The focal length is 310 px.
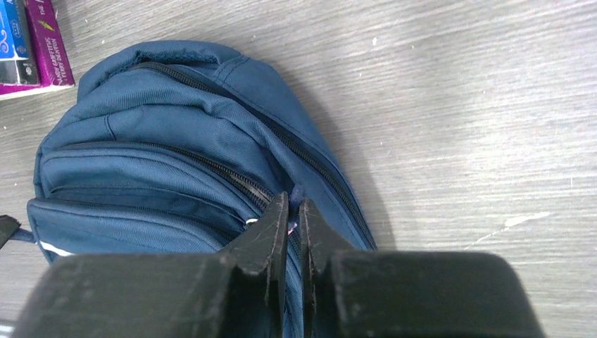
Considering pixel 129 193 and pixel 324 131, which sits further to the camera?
pixel 324 131

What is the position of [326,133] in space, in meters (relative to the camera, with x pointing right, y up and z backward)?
(0.021, 0.029, -0.243)

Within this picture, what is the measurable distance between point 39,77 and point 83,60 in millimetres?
41

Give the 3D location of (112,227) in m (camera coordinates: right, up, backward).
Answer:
(-0.130, -0.040, -0.209)

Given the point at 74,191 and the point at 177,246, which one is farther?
the point at 74,191

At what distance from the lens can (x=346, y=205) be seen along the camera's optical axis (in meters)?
0.201

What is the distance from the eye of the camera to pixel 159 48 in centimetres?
21.1

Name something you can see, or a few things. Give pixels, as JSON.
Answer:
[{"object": "zip", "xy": [211, 169]}]

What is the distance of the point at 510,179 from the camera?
21.1cm

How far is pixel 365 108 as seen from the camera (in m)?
0.228

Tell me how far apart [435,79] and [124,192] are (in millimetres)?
231

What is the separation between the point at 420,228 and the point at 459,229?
0.028 meters

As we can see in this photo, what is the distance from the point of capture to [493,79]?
0.199 meters

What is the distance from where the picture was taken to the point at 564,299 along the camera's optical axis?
0.221 metres

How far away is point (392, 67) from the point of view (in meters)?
0.216

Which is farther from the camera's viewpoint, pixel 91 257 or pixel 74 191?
pixel 74 191

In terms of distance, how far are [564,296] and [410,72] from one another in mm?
198

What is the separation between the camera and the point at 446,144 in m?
0.218
